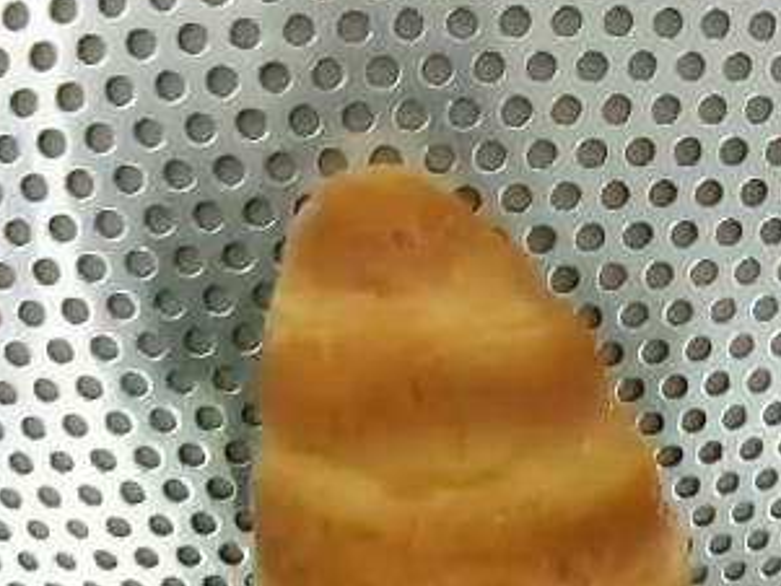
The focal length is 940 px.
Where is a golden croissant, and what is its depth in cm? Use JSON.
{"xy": [460, 522], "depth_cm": 12.0}
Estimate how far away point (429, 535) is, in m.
0.120
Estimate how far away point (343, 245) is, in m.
0.123
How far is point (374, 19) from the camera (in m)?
0.135
